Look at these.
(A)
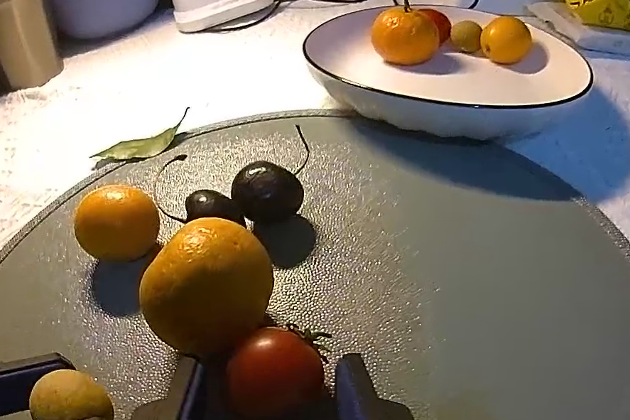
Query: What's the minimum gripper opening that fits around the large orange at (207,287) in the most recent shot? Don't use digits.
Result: Four centimetres.
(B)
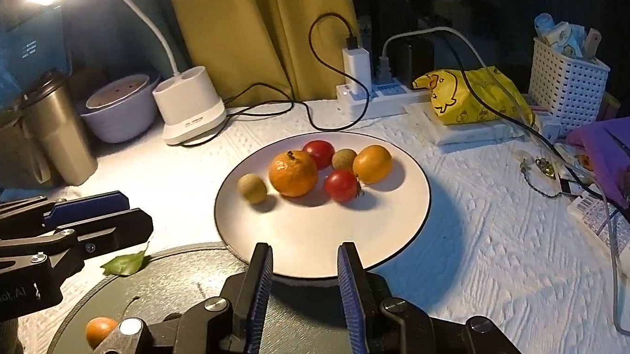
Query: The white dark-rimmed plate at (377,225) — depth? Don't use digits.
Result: Twenty-two centimetres.
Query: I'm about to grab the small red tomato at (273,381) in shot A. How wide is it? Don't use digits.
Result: Three centimetres.
